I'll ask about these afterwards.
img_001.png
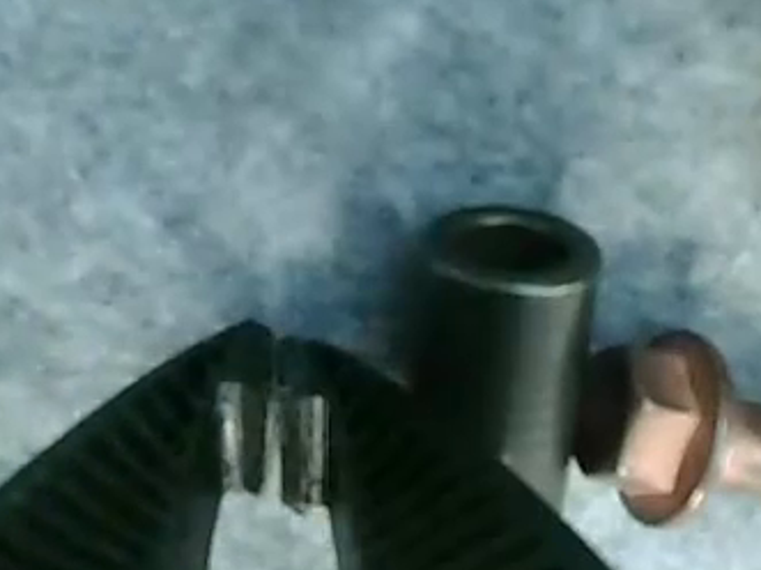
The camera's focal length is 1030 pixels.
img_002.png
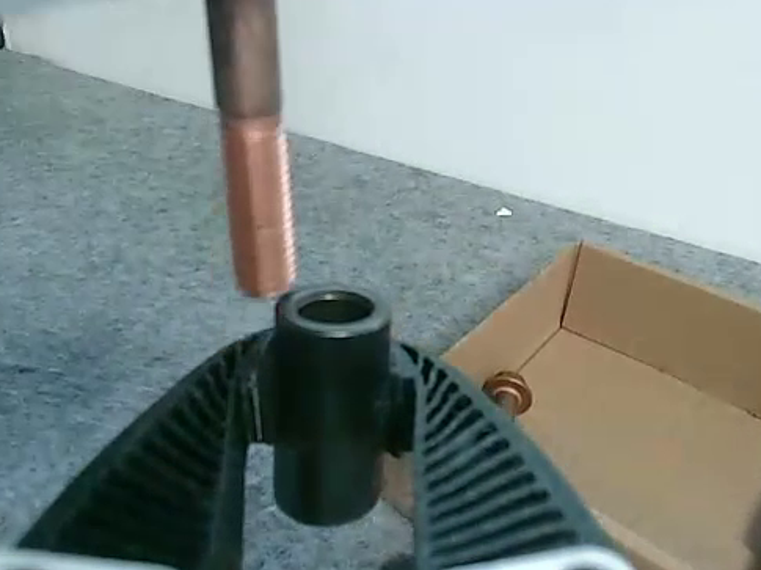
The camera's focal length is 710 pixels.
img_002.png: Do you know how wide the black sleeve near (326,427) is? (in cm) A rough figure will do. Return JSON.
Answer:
{"estimate_cm": 2}
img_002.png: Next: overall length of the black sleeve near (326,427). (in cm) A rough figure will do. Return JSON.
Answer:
{"estimate_cm": 4}
